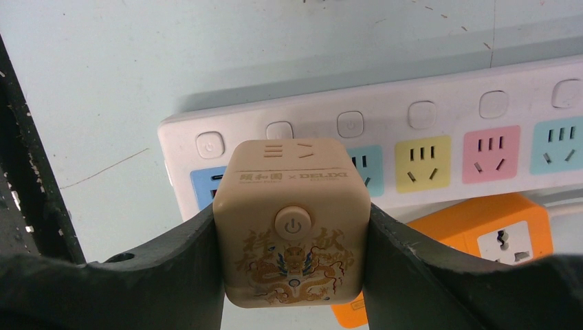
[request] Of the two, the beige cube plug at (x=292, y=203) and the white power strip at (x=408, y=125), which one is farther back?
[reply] The white power strip is more distant.
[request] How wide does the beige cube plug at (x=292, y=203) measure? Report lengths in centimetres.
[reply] About 5.3 centimetres across.
